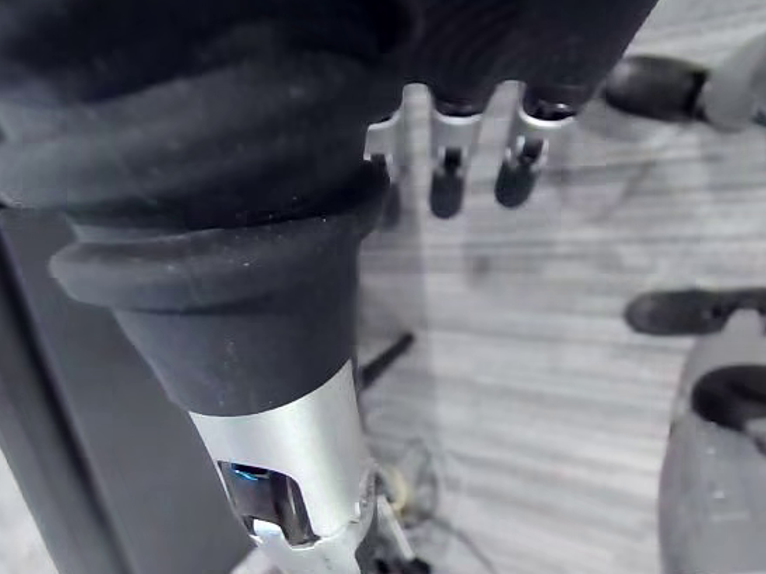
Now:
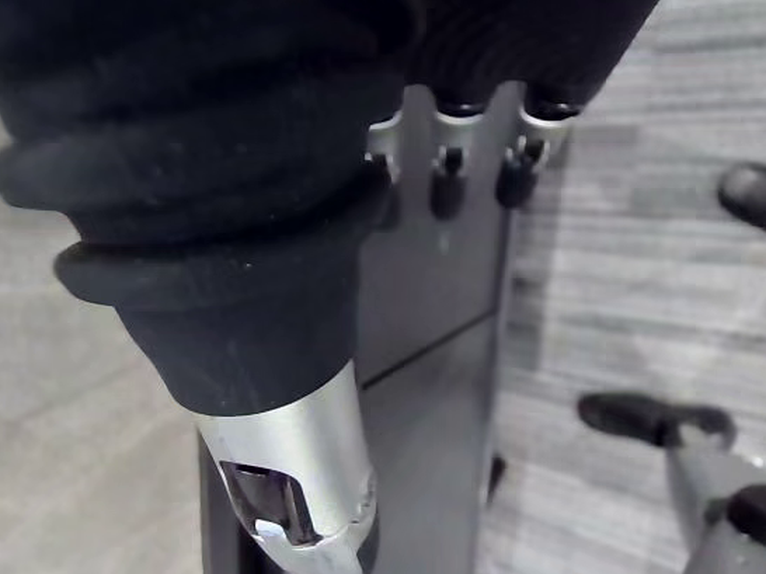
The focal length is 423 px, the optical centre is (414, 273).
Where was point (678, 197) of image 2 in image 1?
hidden
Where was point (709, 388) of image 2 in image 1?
[548, 222]
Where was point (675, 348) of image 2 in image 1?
hidden
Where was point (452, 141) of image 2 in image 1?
on the gripper
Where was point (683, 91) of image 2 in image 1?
out of view
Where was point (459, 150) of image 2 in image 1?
on the gripper
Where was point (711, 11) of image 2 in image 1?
out of view
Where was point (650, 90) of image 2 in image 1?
out of view
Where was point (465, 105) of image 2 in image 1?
on the gripper
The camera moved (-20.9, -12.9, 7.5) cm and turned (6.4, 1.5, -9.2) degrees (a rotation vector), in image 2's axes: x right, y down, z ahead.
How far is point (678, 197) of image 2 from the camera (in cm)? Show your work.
In image 1: hidden, so can't triangulate
Depth ≈ 56.4 cm
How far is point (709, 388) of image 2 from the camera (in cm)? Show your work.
In image 1: (548, 222)
Lens distortion: small
Corrected for the turn = (548, 222) rotated by (-6.4, -1.5, 9.2) degrees = (538, 290)
Parallax in x = 538 - 709 = -171 px
Pixels from centre = 538 - 414 = 124 px
Depth = (focal length · move right - pixels from centre · move ahead) / parallax = (423 · (-20.9) - 124 · 7.5) / (-171) = (-8840.7 - 930) / (-171) = -9770.7 / (-171) = 57.1 cm
